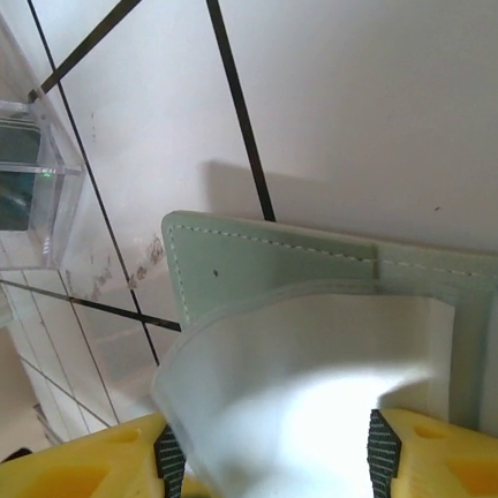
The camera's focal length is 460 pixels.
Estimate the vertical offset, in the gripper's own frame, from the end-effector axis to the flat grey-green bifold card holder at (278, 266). up 1.0 inches
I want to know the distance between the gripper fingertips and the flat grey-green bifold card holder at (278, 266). 1.4 inches
